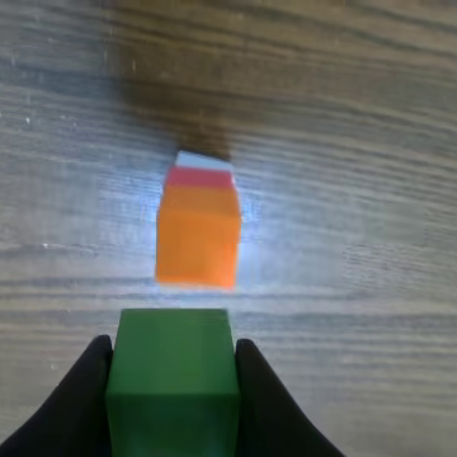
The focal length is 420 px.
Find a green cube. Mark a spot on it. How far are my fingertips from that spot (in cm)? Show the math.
Where the fingertips would meet: at (179, 360), depth ≈ 9.9 cm
Green cube: at (173, 387), depth ≈ 7.8 cm
Ahead = object depth − fingertip depth = 7.8 − 9.9 = -2.1 cm
Right of the fingertips ≈ -0.1 cm
Down from the fingertips ≈ -0.1 cm
Total distance = √(ahead² + right² + down²) = √((-2.1)² + (-0.1)² + (-0.1)²) = 2.1 cm
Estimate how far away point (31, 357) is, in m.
0.250
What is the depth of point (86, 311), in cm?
23.4
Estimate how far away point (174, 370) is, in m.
0.082
